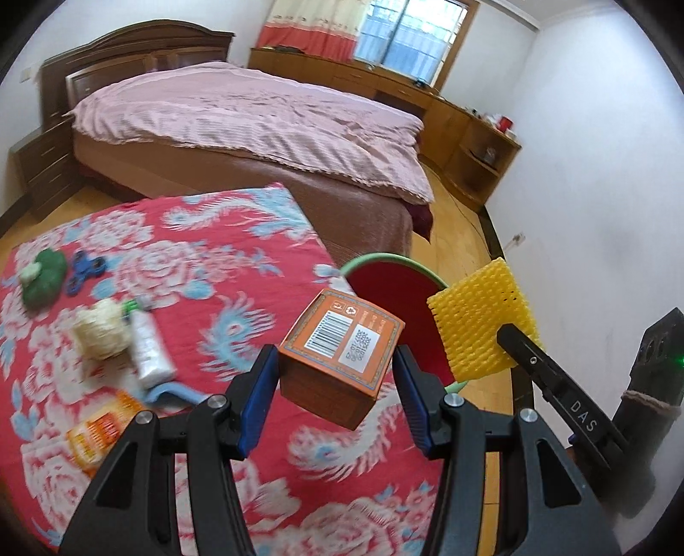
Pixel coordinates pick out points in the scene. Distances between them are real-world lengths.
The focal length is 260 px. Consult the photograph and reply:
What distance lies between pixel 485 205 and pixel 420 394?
8.270 feet

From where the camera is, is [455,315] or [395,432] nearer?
[455,315]

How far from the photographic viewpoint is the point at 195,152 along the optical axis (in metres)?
0.71

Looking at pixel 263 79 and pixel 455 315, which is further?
pixel 263 79

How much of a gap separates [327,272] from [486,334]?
216 millimetres

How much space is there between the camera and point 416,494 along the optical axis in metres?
0.18

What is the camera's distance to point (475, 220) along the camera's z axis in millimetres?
2069

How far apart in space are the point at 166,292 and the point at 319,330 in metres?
0.23

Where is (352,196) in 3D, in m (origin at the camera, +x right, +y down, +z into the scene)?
(0.039, -0.250, 0.730)

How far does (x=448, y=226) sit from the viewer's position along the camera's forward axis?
70.49 inches

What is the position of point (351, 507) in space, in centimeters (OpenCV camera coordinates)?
(1.0, 19.3, 16.5)

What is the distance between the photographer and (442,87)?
232.0cm

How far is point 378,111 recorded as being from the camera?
1.50 m

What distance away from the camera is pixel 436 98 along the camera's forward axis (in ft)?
7.07

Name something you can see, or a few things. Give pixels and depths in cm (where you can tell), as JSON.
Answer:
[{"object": "white tube", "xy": [148, 347], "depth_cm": 18.1}, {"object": "blue fidget spinner", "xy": [84, 270]}, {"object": "orange carton box", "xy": [340, 357], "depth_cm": 10.4}, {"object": "green pouch", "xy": [45, 278]}, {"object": "bed", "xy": [257, 128], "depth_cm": 75.1}, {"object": "cream foam net", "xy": [103, 329]}]

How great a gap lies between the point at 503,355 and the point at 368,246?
2.167 feet

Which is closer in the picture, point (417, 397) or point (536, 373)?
point (417, 397)

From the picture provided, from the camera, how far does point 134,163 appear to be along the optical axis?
30.77 inches
